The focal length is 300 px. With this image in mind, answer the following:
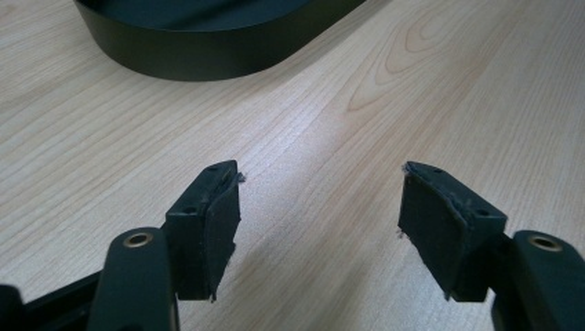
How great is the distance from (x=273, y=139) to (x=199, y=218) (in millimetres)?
90

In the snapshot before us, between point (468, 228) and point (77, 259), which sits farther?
point (77, 259)

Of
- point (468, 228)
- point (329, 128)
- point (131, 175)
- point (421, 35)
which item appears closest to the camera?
point (468, 228)

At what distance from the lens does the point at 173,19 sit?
0.202m

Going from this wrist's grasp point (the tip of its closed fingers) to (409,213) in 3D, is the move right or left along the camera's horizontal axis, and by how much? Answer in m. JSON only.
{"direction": "right", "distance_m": 0.027}

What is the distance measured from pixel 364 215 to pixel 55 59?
0.646ft

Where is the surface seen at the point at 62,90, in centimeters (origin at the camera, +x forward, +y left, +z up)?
(16.3, 12.6, 4.1)

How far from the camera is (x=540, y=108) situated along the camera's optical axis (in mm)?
179

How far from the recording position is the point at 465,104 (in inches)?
6.96

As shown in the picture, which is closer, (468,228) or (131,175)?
(468,228)

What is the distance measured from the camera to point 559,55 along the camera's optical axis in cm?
21.1

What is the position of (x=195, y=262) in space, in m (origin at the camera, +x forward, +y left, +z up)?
(0.070, 0.023, -0.023)

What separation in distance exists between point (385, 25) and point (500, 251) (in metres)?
0.195

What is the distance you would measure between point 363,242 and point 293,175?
43 mm

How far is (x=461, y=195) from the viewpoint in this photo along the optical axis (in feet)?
0.246

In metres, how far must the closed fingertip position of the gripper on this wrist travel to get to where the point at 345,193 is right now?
0.029

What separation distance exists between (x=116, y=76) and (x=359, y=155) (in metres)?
0.144

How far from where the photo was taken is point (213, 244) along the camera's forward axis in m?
0.074

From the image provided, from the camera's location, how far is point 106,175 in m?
0.135

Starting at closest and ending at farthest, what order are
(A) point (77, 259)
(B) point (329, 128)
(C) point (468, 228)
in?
(C) point (468, 228), (A) point (77, 259), (B) point (329, 128)

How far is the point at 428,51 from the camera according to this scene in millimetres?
203

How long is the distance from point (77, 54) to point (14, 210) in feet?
0.341

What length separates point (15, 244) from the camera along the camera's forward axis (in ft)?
0.381

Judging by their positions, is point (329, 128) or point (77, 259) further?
point (329, 128)

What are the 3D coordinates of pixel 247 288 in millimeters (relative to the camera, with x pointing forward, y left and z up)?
(113, 17, -47)

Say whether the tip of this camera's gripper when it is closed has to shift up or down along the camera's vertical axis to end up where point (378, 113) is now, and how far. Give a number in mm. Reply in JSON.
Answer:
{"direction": "up", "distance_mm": 37}

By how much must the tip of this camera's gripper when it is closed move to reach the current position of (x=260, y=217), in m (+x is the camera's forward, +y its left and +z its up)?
(0.016, 0.024, -0.015)
